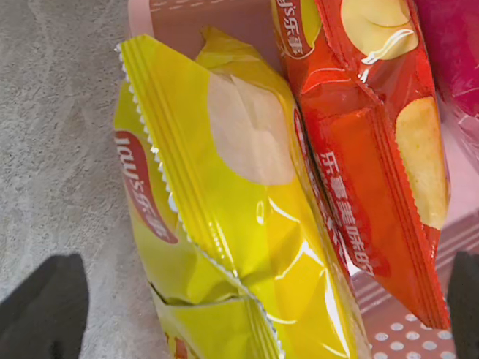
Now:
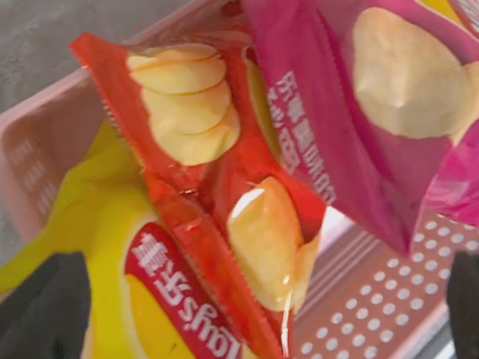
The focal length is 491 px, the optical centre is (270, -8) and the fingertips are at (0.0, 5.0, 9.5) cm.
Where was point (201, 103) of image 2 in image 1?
[394, 0]
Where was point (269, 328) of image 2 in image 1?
[424, 239]
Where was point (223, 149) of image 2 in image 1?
[402, 50]
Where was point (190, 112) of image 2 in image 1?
[383, 4]
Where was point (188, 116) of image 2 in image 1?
[380, 7]
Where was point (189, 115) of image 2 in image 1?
[381, 6]
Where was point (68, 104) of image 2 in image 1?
[198, 1]
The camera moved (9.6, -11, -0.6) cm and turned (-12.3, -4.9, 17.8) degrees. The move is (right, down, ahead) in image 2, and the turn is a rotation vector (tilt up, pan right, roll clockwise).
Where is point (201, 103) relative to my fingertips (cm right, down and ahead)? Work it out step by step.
Same point in image 1: (394, 0)
Lens distortion: small
Without the rotation = (394, 0) rotated by (12.3, 4.9, -17.8) degrees = (423, -154)
Shift in y = -154 − 103 = -257 px
Pixels from centre = -154 − (-8) = -146 px
Depth = (focal length × move down − pixels from centre × move ahead) / shift = (491 × (-11) − (-146) × (-0.6)) / (-257) = (-5401 − 87.6) / (-257) = -5488.6 / (-257) = 21.4 cm
Right of the camera ≈ -3.0 cm
Down from the camera ≈ 4.5 cm
Offset = (right, down, depth) − fingertips = (-3.0, 4.5, 21.4) − (0.0, 5.0, 9.5) = (-3.0, -0.5, 11.9) cm
Between the fingers? no
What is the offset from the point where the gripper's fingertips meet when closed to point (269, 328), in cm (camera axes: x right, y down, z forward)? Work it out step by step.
Same point in image 1: (424, 239)
Lens distortion: small
Without the rotation = (424, 239) rotated by (12.3, 4.9, -17.8) degrees = (509, 65)
Shift in y = 65 − 328 = -263 px
Pixels from centre = 65 − (-8) = 73 px
Depth = (focal length × move down − pixels from centre × move ahead) / shift = (491 × (-11) − 73 × (-0.6)) / (-263) = (-5401 − (-43.8)) / (-263) = -5357.2 / (-263) = 20.4 cm
Right of the camera ≈ 0.0 cm
Down from the camera ≈ 13.1 cm
Offset = (right, down, depth) − fingertips = (0.0, 13.1, 20.4) − (0.0, 5.0, 9.5) = (0.0, 8.1, 10.9) cm
Between the fingers? no
